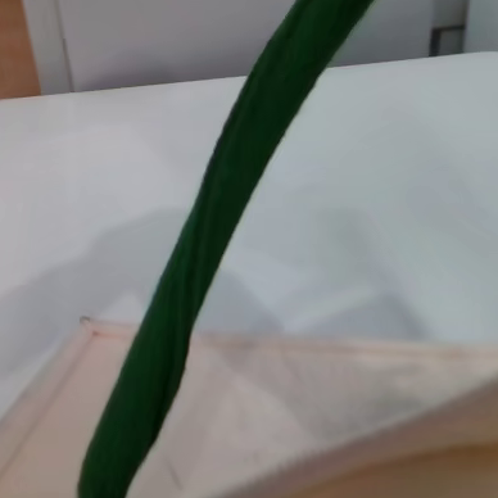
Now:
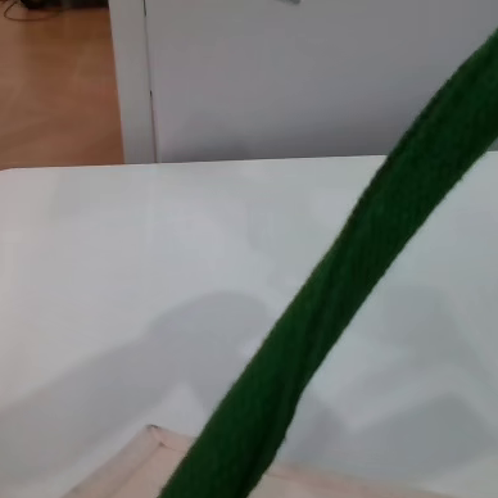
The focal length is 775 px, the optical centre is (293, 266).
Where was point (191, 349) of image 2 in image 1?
[119, 255]
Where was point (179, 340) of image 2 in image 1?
[106, 248]
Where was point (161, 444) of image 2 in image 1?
[95, 334]
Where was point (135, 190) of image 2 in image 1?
[55, 120]
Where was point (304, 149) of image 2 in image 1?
[219, 73]
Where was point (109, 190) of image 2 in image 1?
[30, 122]
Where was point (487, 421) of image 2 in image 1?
[386, 289]
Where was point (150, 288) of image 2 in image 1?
[76, 206]
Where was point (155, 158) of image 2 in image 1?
[73, 89]
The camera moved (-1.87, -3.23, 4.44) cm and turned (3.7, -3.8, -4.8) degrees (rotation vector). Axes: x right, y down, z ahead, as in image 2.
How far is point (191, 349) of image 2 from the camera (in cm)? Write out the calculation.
In image 1: (119, 255)
Lens distortion: small
With the camera's turn undone = (119, 255) rotated by (-3.7, 3.8, 4.8) degrees = (172, 293)
Parallax in y = 293 − 349 = -56 px
Pixels from centre = 293 − 266 = 27 px
Depth = (focal length × move down − pixels from centre × move ahead) ÷ parallax = (775 × (-3.23) − 27 × 4.44) ÷ (-56) = (-2503.25 − 119.88) ÷ (-56) = -2623.13 ÷ (-56) = 46.8 cm
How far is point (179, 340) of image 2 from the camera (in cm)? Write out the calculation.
In image 1: (106, 248)
Lens distortion: small
With the camera's turn undone = (106, 248) rotated by (-3.7, 3.8, 4.8) degrees = (160, 285)
Parallax in y = 285 − 340 = -55 px
Pixels from centre = 285 − 266 = 19 px
Depth = (focal length × move down − pixels from centre × move ahead) ÷ parallax = (775 × (-3.23) − 19 × 4.44) ÷ (-55) = (-2503.25 − 84.36) ÷ (-55) = -2587.61 ÷ (-55) = 47.0 cm
